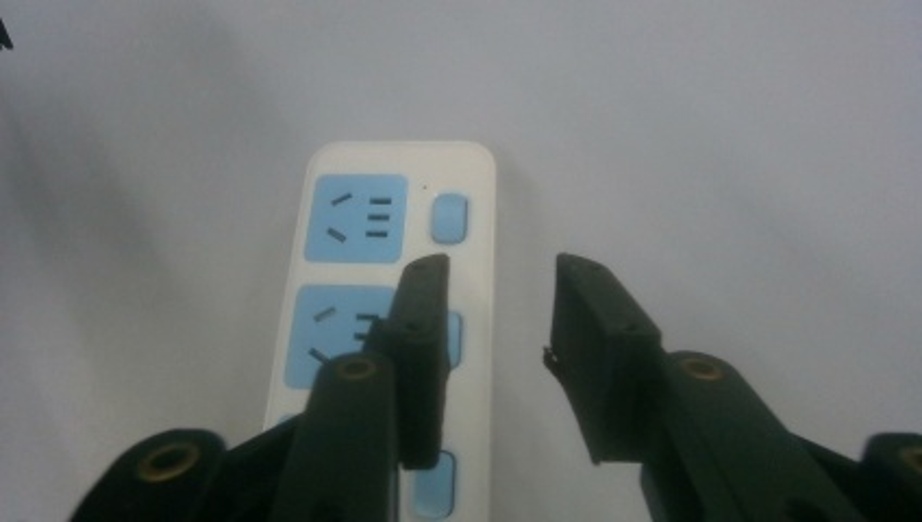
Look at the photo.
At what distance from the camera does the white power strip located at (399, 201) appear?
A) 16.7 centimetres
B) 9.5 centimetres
A
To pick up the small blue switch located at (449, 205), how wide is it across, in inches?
0.5 inches
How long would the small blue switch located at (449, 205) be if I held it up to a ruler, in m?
0.017 metres
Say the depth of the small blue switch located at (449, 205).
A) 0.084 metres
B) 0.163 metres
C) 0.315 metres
B
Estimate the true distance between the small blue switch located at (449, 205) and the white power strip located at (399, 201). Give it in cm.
1.8 centimetres
